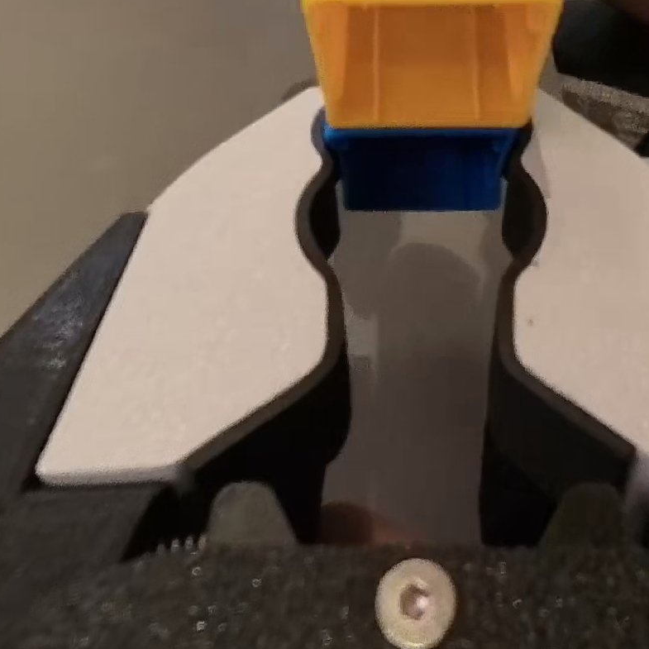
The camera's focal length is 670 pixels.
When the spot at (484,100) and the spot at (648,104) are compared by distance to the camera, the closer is the spot at (484,100).
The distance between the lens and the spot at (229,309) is 8.3 cm.
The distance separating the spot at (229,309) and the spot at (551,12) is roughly 5.3 cm.
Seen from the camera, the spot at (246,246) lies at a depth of 9.0 cm.
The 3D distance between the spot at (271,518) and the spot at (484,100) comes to 5.8 cm.
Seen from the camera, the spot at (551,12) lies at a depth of 7.2 cm.
